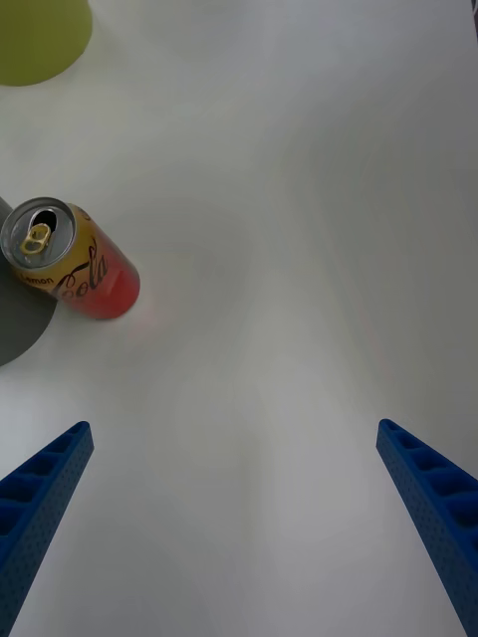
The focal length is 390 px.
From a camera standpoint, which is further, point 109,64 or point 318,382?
point 109,64

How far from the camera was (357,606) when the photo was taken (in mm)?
296

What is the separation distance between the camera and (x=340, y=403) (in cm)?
33.4

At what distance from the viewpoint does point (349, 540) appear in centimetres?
30.8

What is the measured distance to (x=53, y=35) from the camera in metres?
0.417

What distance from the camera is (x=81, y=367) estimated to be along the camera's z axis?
360mm

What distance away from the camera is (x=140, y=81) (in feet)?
1.442

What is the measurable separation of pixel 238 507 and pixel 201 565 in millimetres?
53

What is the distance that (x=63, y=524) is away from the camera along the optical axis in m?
0.327

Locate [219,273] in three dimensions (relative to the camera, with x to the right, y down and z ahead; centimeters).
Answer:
(-1.7, -4.5, 37.2)

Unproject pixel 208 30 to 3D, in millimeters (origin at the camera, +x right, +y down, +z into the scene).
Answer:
(-33, -337, 449)

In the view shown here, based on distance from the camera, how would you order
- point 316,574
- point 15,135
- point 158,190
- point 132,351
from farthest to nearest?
point 15,135
point 158,190
point 132,351
point 316,574

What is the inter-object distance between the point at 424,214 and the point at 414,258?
0.047 meters

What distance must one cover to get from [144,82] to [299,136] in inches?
7.46

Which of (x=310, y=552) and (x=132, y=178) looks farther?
(x=132, y=178)

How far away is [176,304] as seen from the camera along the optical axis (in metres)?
0.368

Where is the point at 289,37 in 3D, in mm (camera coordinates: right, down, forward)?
(59, -320, 437)

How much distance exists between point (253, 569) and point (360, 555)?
85 mm

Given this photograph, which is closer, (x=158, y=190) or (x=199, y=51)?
(x=158, y=190)

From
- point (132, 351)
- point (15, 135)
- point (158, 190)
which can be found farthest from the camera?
point (15, 135)

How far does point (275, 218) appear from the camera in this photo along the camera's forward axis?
0.383 meters

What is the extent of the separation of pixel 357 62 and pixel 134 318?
0.364 metres

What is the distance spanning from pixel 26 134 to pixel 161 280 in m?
0.243
